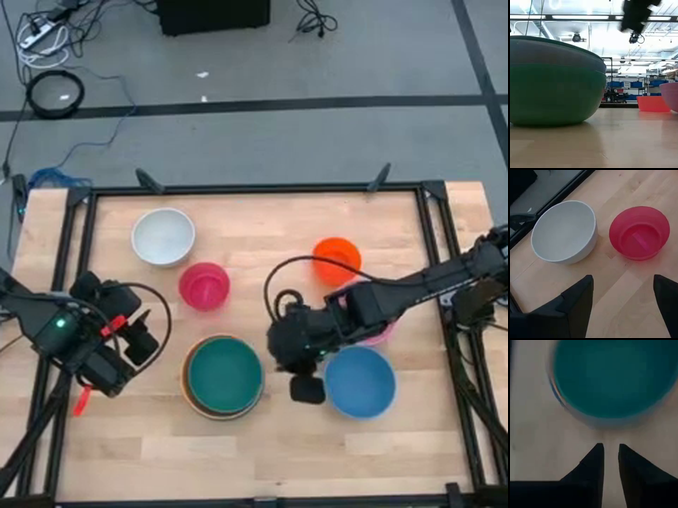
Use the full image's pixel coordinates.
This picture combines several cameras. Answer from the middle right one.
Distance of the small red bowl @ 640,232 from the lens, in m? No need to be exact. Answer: I'd estimate 0.33 m.
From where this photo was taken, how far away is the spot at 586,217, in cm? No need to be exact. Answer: 35 cm or so.
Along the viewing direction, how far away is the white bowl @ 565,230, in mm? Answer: 397 mm from the camera.
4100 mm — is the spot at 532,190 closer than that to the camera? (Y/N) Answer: Y
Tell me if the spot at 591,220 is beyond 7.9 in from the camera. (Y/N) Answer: Y
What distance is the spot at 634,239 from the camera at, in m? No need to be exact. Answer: Maybe 0.33 m.
